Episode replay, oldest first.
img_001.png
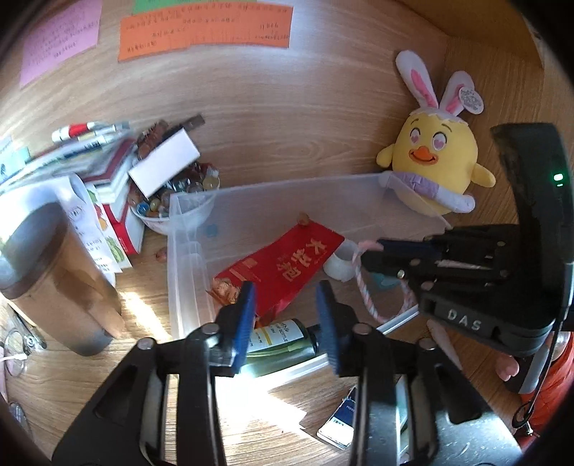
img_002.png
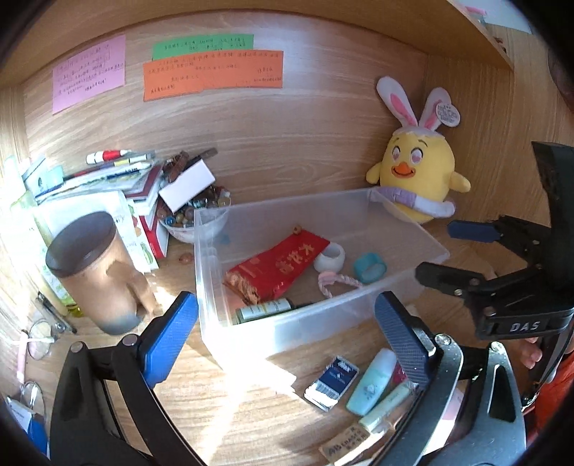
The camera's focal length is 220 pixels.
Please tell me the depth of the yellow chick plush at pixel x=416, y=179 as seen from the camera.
12.3 inches

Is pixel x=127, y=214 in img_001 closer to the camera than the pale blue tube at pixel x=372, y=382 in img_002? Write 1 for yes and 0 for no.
0

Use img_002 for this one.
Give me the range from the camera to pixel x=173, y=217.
10.4 inches

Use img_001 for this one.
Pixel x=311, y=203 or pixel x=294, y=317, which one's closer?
pixel x=294, y=317

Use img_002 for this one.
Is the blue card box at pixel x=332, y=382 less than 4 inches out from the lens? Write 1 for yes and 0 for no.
0

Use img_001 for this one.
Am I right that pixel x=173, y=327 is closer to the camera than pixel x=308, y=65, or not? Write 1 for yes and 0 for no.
1

